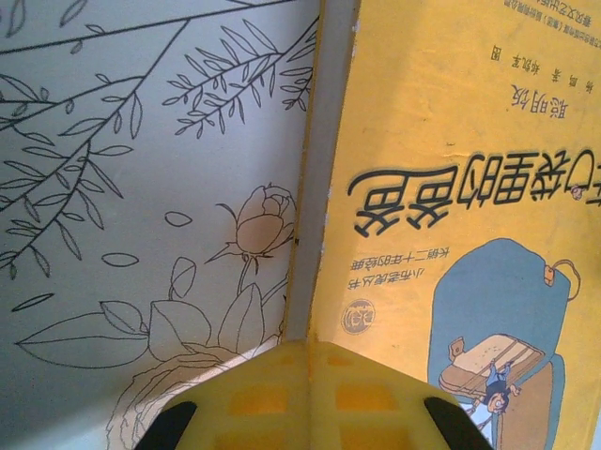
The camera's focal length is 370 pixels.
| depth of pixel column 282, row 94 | 9 cm. |
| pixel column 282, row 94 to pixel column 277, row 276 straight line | 5 cm. |
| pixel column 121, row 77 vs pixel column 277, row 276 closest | Pixel column 121, row 77. |
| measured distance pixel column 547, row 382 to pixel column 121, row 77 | 18 cm. |
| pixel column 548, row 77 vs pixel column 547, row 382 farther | Pixel column 547, row 382. |
